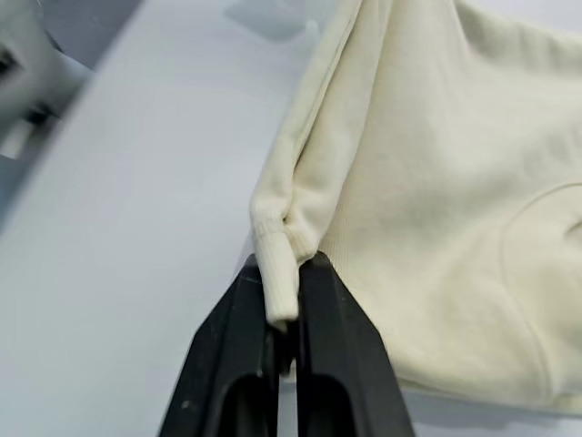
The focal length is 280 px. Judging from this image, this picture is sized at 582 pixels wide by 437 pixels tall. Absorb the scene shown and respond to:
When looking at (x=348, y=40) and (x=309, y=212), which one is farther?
(x=348, y=40)

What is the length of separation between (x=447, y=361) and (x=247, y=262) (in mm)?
75

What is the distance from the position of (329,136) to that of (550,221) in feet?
0.375

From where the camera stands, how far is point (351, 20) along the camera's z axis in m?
0.108

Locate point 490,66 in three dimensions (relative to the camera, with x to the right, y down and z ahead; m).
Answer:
(0.117, -0.098, 0.160)

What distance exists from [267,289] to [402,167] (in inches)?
3.07

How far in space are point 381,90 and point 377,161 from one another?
3.3 centimetres

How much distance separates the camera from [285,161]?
87 millimetres

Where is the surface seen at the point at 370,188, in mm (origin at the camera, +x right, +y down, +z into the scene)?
(31, -17, 106)

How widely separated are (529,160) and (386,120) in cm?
8.4

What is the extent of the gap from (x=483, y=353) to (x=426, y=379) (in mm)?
24

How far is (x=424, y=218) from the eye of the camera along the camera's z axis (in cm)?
10.8

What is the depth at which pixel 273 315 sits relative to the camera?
6.1cm

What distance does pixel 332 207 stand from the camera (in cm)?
9.1

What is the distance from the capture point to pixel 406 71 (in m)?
0.123

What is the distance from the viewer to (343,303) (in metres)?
0.063

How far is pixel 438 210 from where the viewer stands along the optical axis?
0.361 ft

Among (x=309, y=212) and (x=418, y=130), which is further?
(x=418, y=130)

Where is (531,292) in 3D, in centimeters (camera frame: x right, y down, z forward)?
(9.4, 2.3, 10.8)

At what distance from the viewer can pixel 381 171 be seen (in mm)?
108
